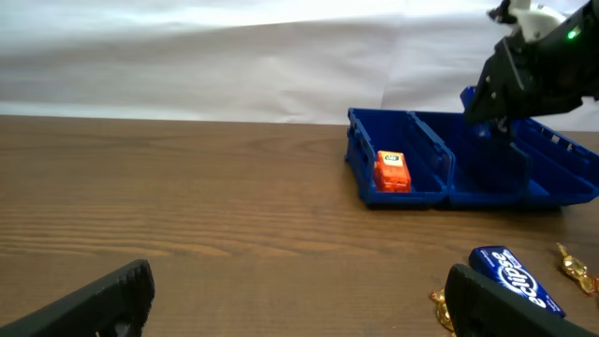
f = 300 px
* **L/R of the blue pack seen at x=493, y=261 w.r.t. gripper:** right
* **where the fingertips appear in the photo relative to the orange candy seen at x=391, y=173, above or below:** below
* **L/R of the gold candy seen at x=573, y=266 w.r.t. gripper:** right
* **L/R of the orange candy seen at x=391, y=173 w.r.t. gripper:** right
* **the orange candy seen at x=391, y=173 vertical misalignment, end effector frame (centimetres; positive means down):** 10.6
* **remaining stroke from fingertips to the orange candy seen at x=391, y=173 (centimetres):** 28.5
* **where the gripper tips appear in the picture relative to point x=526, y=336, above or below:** above
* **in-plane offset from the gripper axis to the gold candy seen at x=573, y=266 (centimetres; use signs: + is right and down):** [28.2, 15.8]
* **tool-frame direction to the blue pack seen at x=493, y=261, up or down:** down
